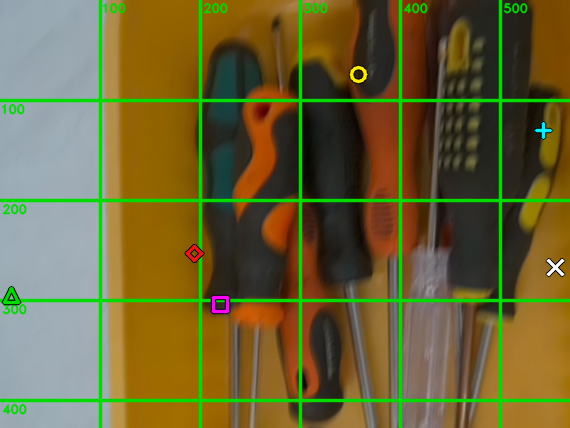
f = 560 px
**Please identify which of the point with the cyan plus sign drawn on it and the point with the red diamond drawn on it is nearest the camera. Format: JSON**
{"answer": "point with the cyan plus sign drawn on it"}

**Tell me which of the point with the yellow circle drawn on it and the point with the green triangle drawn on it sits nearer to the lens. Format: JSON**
{"answer": "point with the yellow circle drawn on it"}

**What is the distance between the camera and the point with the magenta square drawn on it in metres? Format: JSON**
{"answer_m": 0.222}

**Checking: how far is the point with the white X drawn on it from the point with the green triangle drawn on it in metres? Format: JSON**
{"answer_m": 0.243}

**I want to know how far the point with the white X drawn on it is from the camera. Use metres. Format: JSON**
{"answer_m": 0.202}

